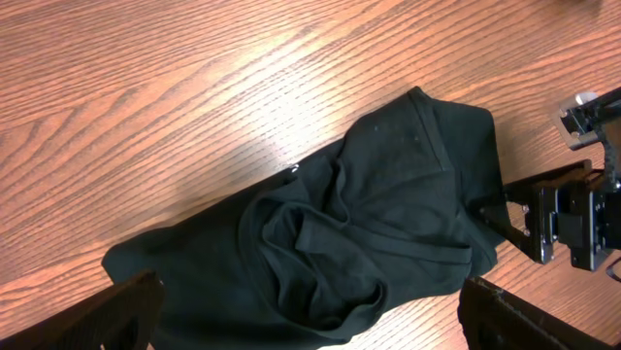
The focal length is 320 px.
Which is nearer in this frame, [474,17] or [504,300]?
[504,300]

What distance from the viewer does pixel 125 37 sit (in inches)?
11.36

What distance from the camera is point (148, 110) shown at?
293 mm

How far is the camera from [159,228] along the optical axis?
11.62 inches

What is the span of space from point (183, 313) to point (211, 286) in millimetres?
34

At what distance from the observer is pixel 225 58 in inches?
11.98

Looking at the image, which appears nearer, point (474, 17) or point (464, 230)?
point (464, 230)

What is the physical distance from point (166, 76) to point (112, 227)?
0.490ft

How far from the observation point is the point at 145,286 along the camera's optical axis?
86 mm

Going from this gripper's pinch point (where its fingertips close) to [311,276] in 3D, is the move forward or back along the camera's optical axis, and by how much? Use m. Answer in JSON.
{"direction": "forward", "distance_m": 0.174}

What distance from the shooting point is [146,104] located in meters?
0.29

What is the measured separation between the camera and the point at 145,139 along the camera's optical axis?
0.29 metres

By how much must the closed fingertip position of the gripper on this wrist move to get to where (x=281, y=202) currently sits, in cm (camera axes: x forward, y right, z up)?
(17.0, -2.4, 1.1)

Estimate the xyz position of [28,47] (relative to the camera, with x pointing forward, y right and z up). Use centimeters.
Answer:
(27.5, -24.9, 11.3)

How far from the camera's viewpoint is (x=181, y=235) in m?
0.28

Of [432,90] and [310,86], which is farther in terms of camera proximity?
[432,90]

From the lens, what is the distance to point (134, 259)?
0.27 metres

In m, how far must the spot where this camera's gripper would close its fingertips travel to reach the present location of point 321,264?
0.18

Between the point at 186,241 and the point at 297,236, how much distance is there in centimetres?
9.8

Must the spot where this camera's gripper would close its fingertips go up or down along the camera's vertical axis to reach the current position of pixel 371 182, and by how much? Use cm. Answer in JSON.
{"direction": "up", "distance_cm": 2.8}

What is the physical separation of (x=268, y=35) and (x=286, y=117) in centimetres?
8.2

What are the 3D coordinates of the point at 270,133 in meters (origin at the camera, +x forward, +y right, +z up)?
(0.313, -0.041, 0.042)

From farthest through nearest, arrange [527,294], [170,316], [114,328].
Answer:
[527,294]
[170,316]
[114,328]

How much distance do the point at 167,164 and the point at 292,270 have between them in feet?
0.50

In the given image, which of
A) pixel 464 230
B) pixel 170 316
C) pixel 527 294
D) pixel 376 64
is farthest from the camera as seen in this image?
pixel 527 294

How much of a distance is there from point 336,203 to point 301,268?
6.6 centimetres

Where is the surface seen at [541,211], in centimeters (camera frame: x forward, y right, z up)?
(24.5, 18.1, -2.8)
